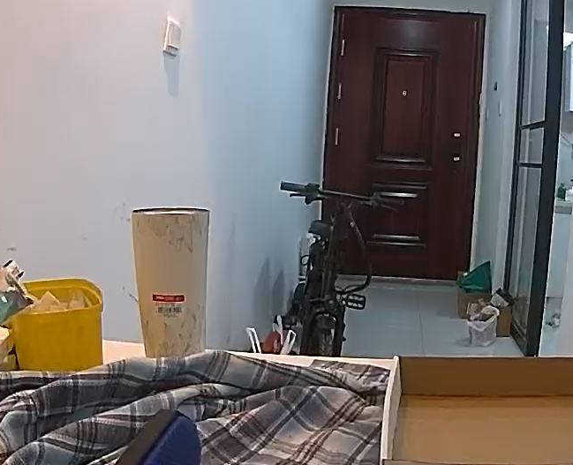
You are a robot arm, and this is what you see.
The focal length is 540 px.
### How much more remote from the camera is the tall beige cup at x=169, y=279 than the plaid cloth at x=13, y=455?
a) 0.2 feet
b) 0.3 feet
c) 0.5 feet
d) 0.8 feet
d)

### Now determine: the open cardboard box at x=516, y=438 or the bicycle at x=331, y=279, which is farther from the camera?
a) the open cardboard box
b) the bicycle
b)

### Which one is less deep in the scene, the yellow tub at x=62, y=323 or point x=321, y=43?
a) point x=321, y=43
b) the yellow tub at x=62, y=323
b)

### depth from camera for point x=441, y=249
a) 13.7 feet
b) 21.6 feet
a)

